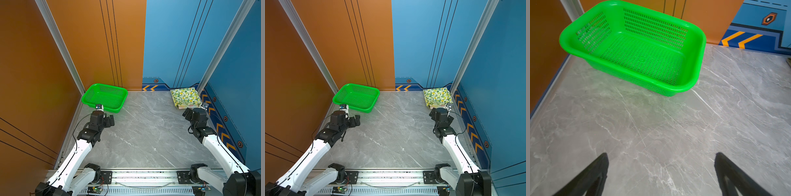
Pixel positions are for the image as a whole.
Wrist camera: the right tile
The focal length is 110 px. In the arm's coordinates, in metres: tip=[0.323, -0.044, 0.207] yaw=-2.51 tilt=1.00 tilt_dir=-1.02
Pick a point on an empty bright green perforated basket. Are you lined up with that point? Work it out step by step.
Empty bright green perforated basket: at (700, 55)
Spot straight below the gripper: (652, 163)
Gap right in the picture ≈ 0.121 m
Gap up in the picture ≈ 0.238 m
Picture right, in the arm's axes = (cos(yaw), sin(yaw)) = (cos(-2.51), sin(-2.51)) = (-0.807, -0.590)
Picture up, in the arm's axes = (-sin(yaw), cos(yaw)) = (0.590, -0.807)
Move = gap right · picture right + gap up · picture up = 0.121 · (-0.807, -0.590) + 0.238 · (0.590, -0.807) = (0.043, -0.263) m
Target = tip + move = (0.323, -0.044) + (0.043, -0.263) = (0.366, -0.307) m
Distance to move = √(0.043² + (-0.263)²) = 0.266 m
Lined up (within 0.02 m)? 0.266 ≥ 0.02, so no
